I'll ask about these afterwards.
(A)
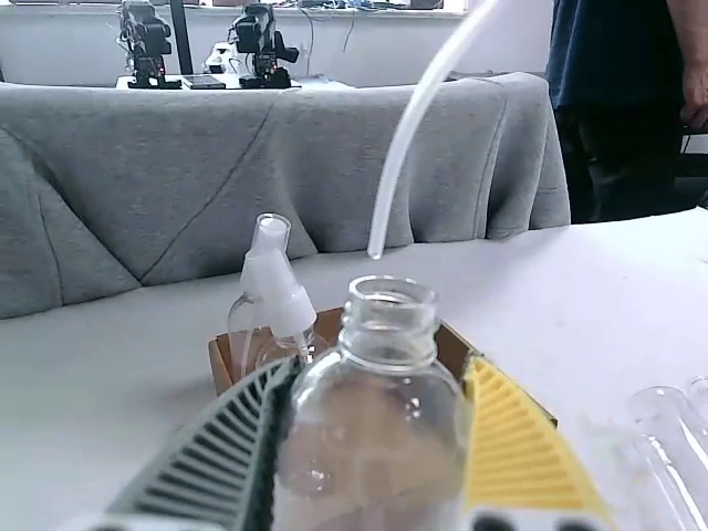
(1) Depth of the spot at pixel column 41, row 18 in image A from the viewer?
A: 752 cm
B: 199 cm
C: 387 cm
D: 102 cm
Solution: B: 199 cm
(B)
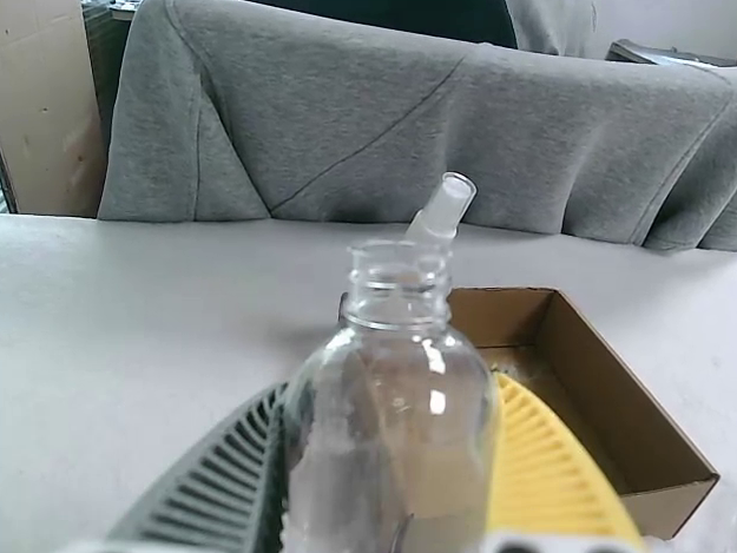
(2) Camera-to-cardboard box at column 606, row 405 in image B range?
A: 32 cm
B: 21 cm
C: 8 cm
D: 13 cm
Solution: A: 32 cm
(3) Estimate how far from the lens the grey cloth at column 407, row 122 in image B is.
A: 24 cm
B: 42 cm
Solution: B: 42 cm
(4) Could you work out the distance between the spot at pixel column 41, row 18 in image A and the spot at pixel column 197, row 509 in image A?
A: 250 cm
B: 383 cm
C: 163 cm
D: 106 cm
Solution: A: 250 cm
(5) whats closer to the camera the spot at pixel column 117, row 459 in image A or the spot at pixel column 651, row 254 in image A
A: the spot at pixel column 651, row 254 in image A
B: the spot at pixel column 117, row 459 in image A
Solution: B: the spot at pixel column 117, row 459 in image A
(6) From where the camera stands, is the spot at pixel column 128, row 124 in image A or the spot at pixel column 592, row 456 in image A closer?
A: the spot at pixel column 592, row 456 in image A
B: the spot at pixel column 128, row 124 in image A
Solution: A: the spot at pixel column 592, row 456 in image A
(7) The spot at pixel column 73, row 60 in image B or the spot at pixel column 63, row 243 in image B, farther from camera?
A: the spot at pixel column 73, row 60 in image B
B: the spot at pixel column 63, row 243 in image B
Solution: A: the spot at pixel column 73, row 60 in image B
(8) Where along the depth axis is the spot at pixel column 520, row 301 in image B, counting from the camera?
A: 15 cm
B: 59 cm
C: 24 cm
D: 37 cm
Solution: D: 37 cm
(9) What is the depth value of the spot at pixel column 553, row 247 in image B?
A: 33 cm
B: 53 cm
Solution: B: 53 cm
